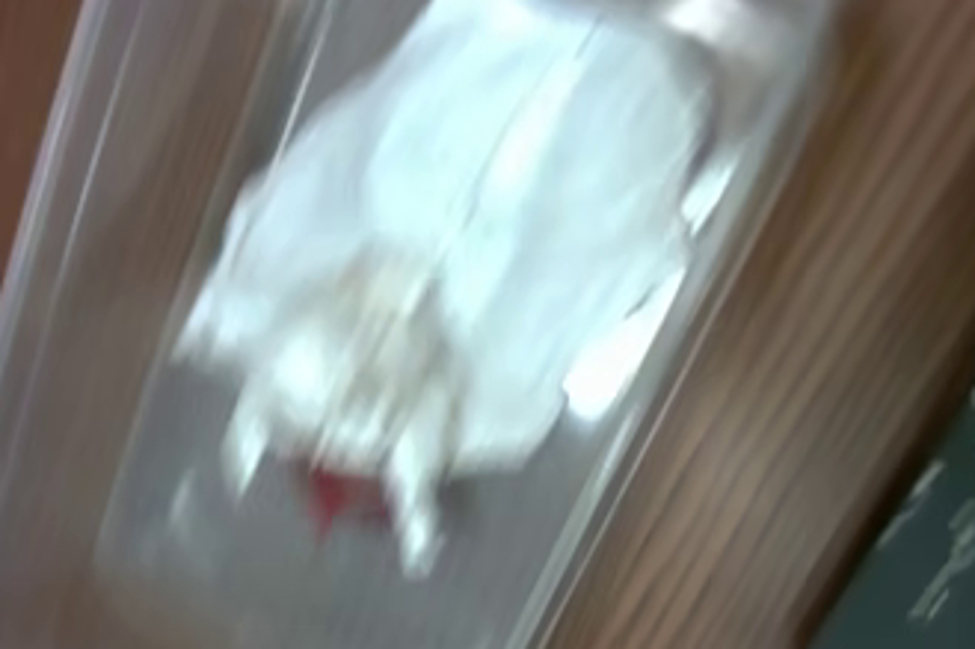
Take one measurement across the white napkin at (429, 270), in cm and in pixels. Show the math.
Real span ≈ 18.8 cm
Edges: (277, 454), (639, 19)
Span in pixels = √((639 − 277)² + (454 − 19)²) = 566 px
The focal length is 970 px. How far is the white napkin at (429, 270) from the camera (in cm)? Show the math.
Depth = focal length × real span ÷ span in pixels = 970 × 18.8 ÷ 566 = 32.2 cm
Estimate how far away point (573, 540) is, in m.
0.376
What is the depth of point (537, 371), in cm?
35.2
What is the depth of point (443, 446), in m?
0.356
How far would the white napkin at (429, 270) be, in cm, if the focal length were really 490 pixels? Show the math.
Depth = focal length × real span ÷ span in pixels = 490 × 18.8 ÷ 566 = 16.3 cm
